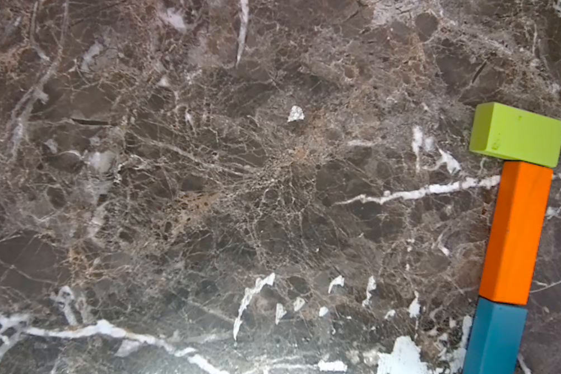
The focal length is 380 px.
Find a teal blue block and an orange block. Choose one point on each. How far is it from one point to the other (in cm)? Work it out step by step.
Teal blue block: pixel (499, 320), depth ≈ 25.5 cm
Orange block: pixel (525, 180), depth ≈ 25.1 cm
Gap across the image ≈ 9.0 cm
Depth gap = 25.5 - 25.1 = 0.4 cm
Total distance = √(gap across the image² + depth gap²) = √(9.0² + 0.4²) = 9.0 cm
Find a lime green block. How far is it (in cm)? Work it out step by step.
Pixel: (514, 133)
Edge pixels: (511, 159), (522, 110)
Size in the image = √((522 - 511)² + (159 - 110)²) = 50 px
Physical size ≈ 3.1 cm
Distance = focal length × physical size / size in the image = 380 × 3.1 / 50 = 23.6 cm
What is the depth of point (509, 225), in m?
0.252
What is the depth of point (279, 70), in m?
0.218
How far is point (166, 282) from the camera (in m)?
0.212
